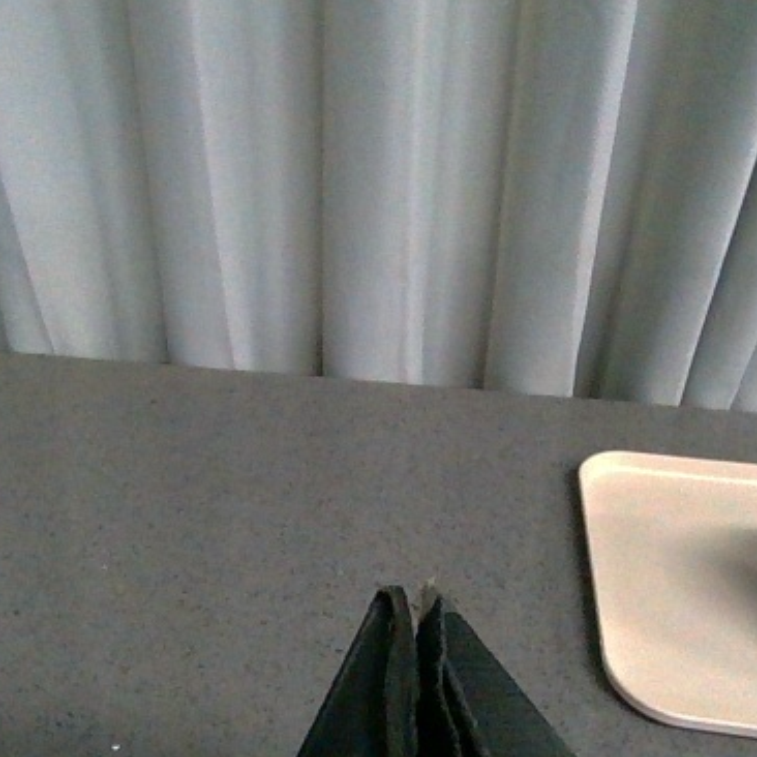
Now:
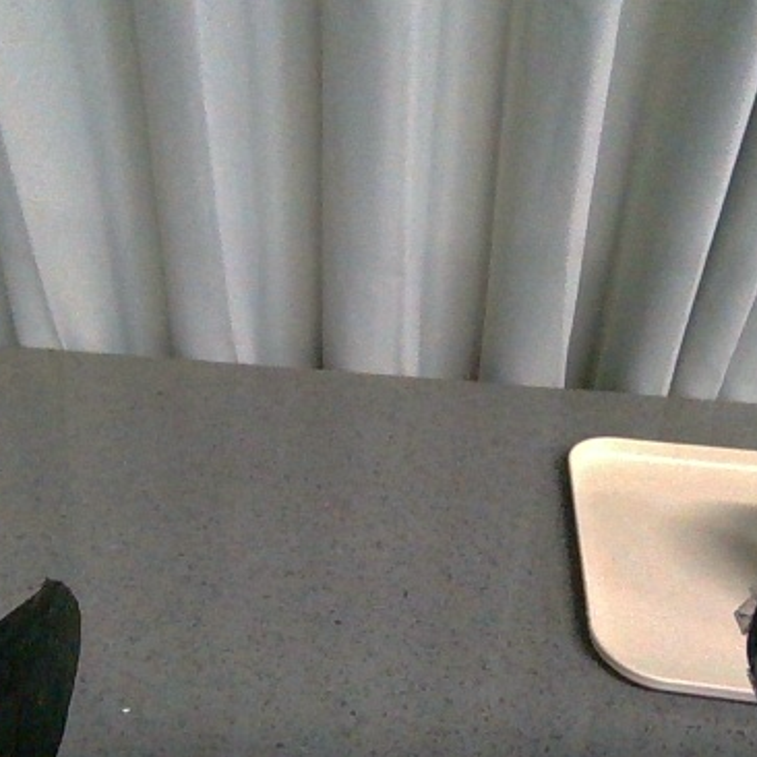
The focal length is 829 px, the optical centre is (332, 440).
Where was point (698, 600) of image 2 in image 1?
[713, 631]
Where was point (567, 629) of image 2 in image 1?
[580, 659]
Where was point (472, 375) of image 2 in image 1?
[478, 382]
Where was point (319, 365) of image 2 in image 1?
[319, 370]
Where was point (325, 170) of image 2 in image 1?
[326, 172]
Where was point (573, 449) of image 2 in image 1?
[584, 464]
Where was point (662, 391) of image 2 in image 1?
[675, 400]
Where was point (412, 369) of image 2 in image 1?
[415, 375]
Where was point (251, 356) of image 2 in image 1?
[248, 361]
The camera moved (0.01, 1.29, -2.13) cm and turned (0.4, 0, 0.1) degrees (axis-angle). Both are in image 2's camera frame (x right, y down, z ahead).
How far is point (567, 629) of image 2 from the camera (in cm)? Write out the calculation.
Match in image 1: (580, 659)
Lens distortion: small
With the camera's turn undone = (580, 659) rotated by (-0.4, 0, -0.1) degrees = (581, 665)
Disparity in y = 665 - 629 = 36 px
Pixels from centre = 665 - 440 = 225 px
Depth = (focal length * move down - pixels from centre * move ahead) / disparity = (829 * 1.29 - 225 * (-2.13)) / 36 = (1069.41 - (-479.25)) / 36 = 1548.66 / 36 = 43.0 cm
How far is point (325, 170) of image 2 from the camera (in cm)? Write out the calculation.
Match in image 1: (326, 172)
Lens distortion: small
With the camera's turn undone = (326, 172) rotated by (-0.4, 0, -0.1) degrees = (326, 178)
Disparity in y = 178 - 170 = 8 px, too small to triangulate
Estimated depth ~ 60.9 cm
